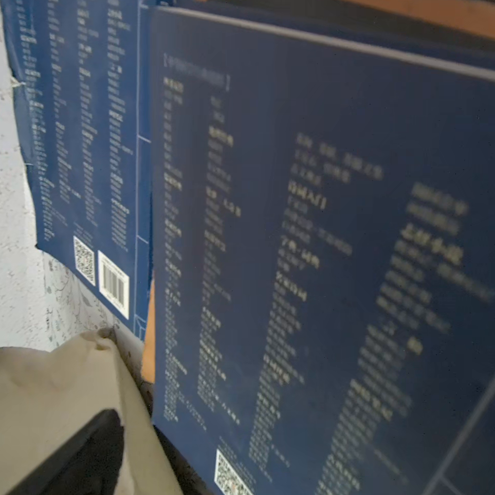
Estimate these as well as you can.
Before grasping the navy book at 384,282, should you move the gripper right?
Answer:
Yep
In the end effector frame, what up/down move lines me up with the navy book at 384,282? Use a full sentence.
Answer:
Measured in the wrist cam image, the navy book at 384,282's vertical distance from the end effector's aim line is 0.045m up.
